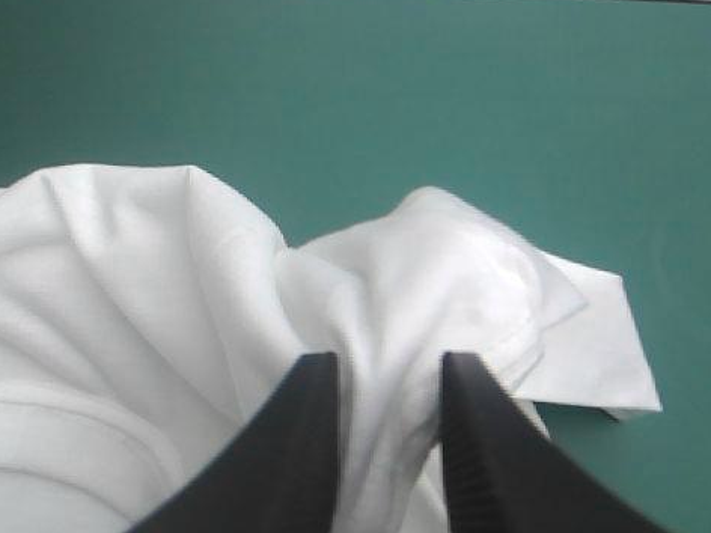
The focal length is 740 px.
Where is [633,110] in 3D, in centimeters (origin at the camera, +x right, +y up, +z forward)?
(12.1, 6.8, 31.9)

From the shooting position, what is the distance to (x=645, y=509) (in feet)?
0.871

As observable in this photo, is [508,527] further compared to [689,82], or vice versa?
[689,82]

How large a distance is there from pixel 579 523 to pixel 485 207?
0.737 feet

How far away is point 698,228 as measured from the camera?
0.305 m

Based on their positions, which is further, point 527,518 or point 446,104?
point 446,104

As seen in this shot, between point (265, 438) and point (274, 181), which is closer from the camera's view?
point (265, 438)

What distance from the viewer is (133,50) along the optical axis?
0.289 meters

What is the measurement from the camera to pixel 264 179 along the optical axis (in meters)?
0.281

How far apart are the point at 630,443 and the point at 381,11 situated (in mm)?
199

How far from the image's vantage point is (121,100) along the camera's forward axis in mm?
282

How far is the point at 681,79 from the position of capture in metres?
0.329

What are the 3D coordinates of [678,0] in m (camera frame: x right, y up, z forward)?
(0.154, 0.127, 0.344)

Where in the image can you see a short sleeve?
(582, 338)

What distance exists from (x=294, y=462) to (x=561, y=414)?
0.667ft

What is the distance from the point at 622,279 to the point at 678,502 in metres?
0.082

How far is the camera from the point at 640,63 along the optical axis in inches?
12.91

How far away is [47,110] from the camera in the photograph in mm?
275
